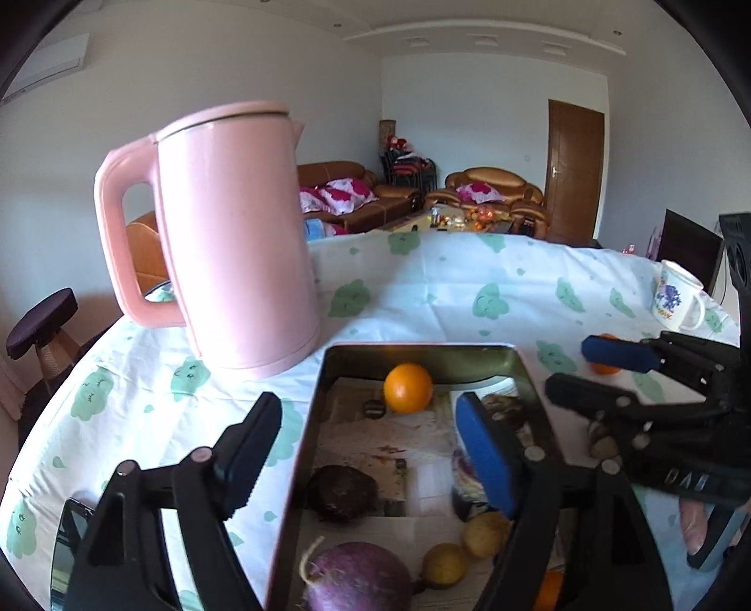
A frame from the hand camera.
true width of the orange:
4 cm.
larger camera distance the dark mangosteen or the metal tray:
The metal tray.
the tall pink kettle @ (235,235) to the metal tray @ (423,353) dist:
17 cm.
